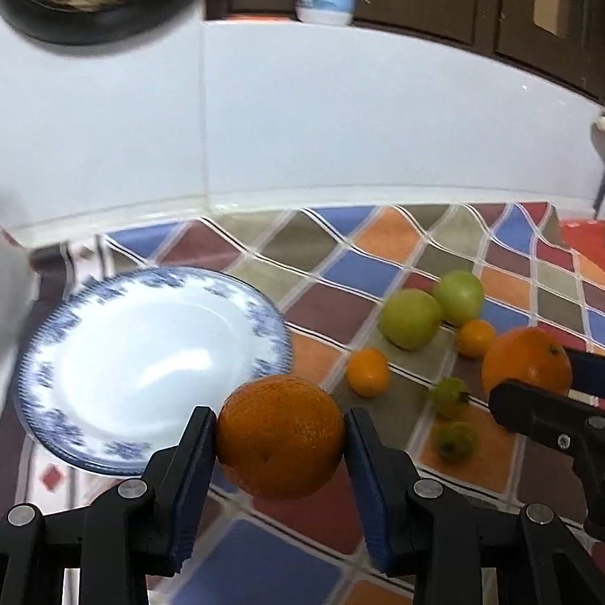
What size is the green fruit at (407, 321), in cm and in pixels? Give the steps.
Physical size ≈ 4.8 cm
Edges: (395, 344), (424, 291)
Size in pixels = √((424 − 395)² + (344 − 291)²) = 60 px
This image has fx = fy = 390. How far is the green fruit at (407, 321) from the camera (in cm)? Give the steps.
Depth = focal length × physical size ÷ size in pixels = 390 × 4.8 ÷ 60 = 31.2 cm
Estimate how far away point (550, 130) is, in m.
0.43
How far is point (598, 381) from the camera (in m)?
0.13
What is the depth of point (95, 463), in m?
0.20
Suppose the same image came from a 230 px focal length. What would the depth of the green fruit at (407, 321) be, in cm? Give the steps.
Depth = focal length × physical size ÷ size in pixels = 230 × 4.8 ÷ 60 = 18.4 cm
